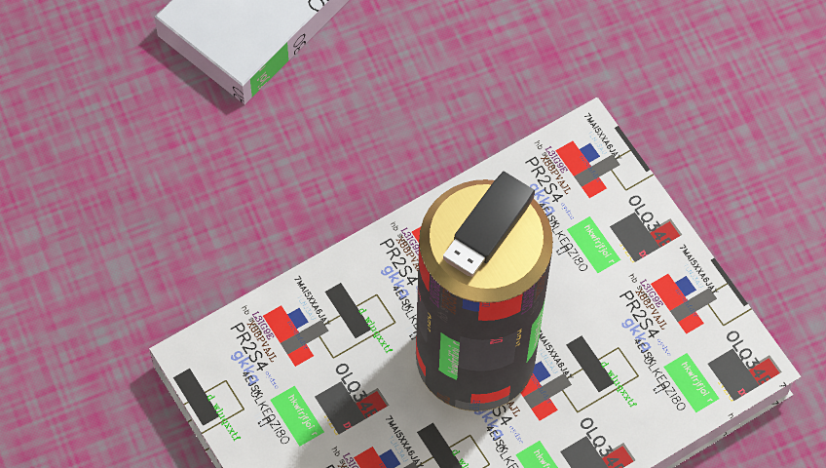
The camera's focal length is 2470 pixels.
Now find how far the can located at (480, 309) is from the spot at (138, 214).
237 mm
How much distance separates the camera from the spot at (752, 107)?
The spot at (752, 107) sits about 1177 mm away.
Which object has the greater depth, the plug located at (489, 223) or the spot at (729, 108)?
I think the spot at (729, 108).
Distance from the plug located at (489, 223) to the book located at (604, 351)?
153 mm or so.
